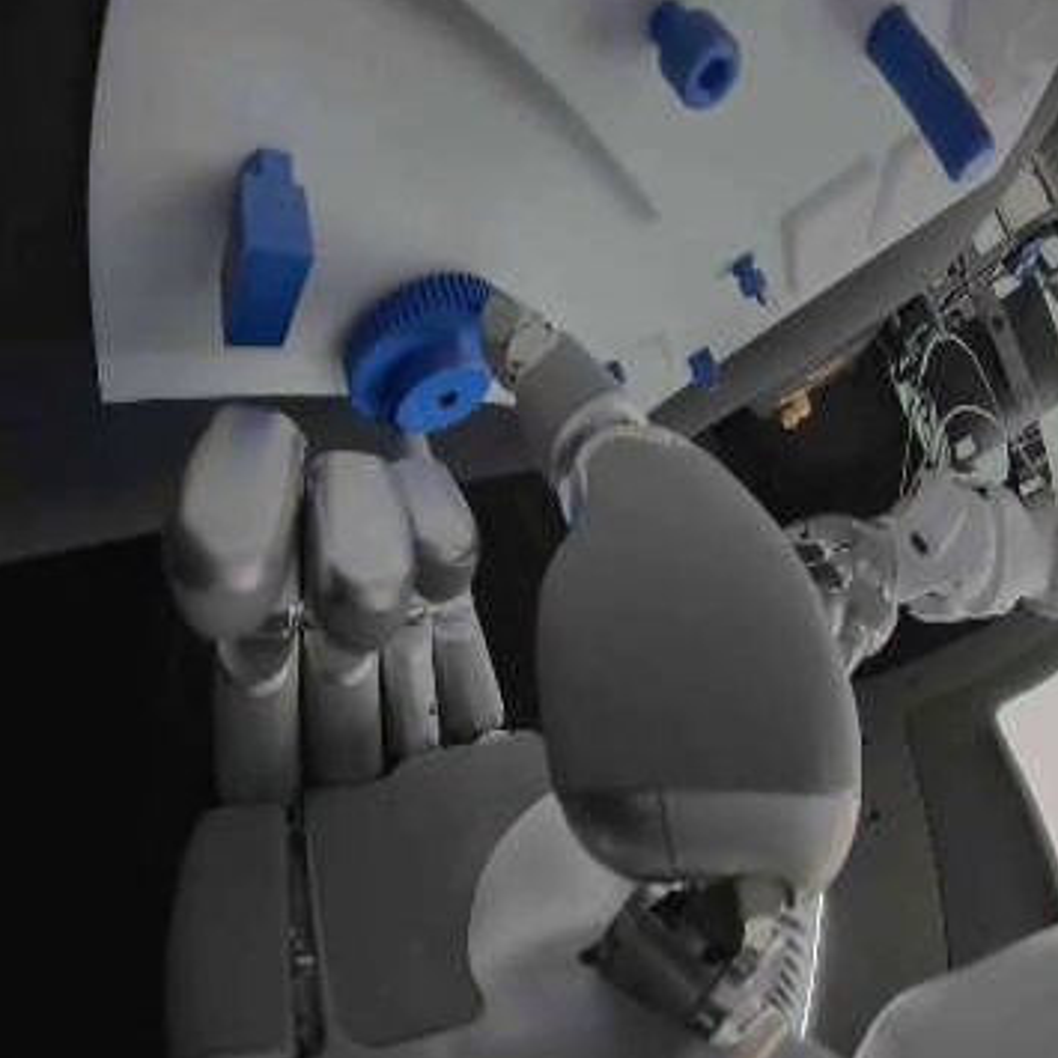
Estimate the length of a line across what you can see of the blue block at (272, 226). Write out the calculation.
Physical span ≈ 3.1 cm
Edge pixels: (258, 347), (282, 151)
Span in the image = √((282 − 258)² + (347 − 151)²) = 197 px
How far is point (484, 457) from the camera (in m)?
0.300
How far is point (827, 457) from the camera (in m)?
2.108
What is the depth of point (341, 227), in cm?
8.2
